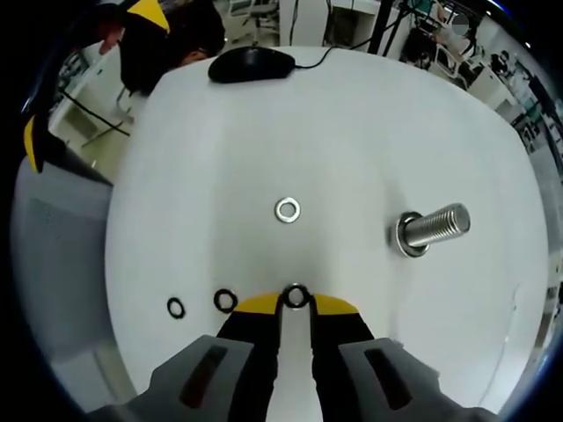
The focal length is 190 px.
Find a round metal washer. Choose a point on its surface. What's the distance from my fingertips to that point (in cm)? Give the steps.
Where the fingertips would meet: at (293, 300), depth: about 12.5 cm
Round metal washer: at (288, 201), depth: about 13.6 cm
Ahead = object depth - fingertip depth = 13.6 - 12.5 = 1.1 cm
Right of the fingertips: about -0.4 cm
Down from the fingertips: about -7.1 cm
Straight-line distance = sqrt(ahead^2 + right^2 + down^2) = sqrt(1.1^2 + (-0.4)^2 + (-7.1)^2) = 7.2 cm
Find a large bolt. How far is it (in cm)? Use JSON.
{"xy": [417, 230], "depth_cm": 9.9}
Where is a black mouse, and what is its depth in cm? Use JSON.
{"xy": [244, 63], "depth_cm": 15.7}
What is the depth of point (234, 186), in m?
0.140
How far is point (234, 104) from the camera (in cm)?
16.4
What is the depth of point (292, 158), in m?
0.146
